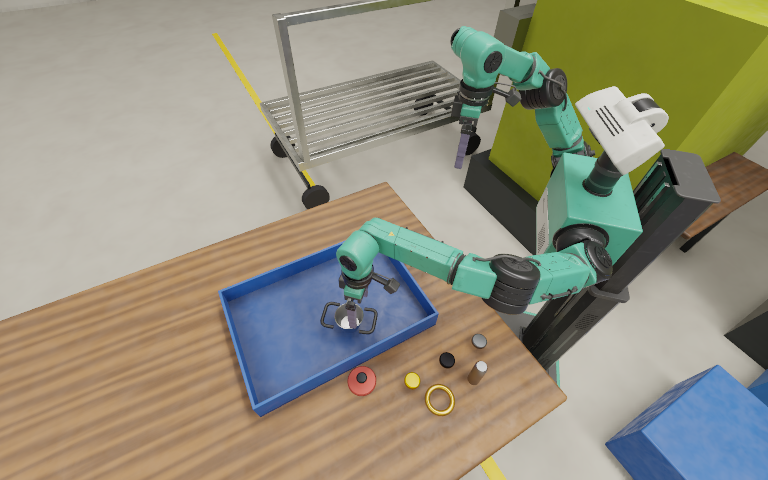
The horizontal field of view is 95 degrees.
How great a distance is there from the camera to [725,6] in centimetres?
115.2

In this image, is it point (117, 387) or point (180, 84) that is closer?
point (117, 387)

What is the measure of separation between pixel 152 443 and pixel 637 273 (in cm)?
126.9

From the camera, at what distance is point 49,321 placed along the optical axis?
1.015m

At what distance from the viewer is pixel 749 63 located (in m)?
1.133

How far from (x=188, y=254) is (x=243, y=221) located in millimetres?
1186

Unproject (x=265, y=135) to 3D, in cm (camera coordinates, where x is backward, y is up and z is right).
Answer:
(-293.0, 86.9, -98.5)

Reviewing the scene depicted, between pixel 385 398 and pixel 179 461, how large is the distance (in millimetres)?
491

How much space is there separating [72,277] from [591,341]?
288.8 centimetres

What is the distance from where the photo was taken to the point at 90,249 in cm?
214.8

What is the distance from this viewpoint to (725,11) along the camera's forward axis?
112.2 centimetres

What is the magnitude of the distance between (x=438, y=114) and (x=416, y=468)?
2087mm

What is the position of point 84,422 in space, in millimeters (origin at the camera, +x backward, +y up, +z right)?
(-852, -441, -724)

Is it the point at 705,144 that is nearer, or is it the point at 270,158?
the point at 705,144

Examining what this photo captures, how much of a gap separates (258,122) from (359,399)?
9.100 ft

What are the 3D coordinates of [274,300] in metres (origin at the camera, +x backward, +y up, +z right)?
(-1.060, -0.182, -0.329)

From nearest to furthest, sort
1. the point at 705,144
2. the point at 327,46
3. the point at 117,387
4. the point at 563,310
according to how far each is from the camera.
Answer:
the point at 117,387, the point at 563,310, the point at 705,144, the point at 327,46

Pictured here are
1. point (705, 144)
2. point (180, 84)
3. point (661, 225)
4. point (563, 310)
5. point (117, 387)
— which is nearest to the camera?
point (661, 225)

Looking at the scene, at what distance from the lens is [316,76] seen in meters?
3.593

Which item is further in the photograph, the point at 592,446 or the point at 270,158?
the point at 270,158

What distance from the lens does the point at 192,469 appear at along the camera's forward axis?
796 millimetres

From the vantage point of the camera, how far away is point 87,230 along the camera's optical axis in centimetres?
224.2

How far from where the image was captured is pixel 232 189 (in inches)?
98.80
